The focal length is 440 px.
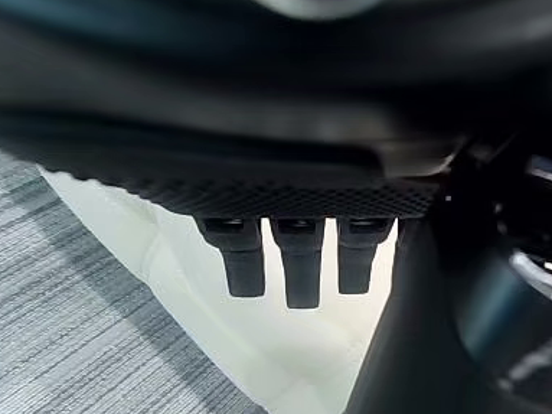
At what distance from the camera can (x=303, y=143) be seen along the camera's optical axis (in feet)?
0.21

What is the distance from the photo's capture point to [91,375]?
2.023ft

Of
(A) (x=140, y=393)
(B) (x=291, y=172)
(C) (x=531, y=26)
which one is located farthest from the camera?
(A) (x=140, y=393)

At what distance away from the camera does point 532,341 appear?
0.05 metres

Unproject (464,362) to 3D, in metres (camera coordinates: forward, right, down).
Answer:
(0.057, 0.027, 0.022)

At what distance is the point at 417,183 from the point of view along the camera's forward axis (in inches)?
2.93

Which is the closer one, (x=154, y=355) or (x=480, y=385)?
(x=480, y=385)

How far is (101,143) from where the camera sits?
0.221 ft

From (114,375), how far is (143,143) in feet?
2.09

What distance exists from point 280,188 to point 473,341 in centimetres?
4.0

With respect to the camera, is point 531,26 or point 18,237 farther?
point 18,237

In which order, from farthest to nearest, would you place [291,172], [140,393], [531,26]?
[140,393], [291,172], [531,26]

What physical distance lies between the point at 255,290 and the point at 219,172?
3.95 inches

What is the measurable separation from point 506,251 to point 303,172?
3.2 cm

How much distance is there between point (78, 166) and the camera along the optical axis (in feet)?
0.24

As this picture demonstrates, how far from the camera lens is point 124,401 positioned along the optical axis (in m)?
0.60

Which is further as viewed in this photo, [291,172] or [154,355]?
[154,355]

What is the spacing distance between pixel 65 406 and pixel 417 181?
656mm

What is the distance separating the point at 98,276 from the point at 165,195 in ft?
2.18

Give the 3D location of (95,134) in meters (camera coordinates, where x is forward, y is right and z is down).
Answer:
(0.066, -0.024, -0.009)

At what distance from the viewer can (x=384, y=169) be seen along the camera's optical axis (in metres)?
0.07

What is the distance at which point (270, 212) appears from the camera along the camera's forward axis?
0.296 feet

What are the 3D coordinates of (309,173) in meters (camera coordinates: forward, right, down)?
(0.069, 0.005, -0.005)
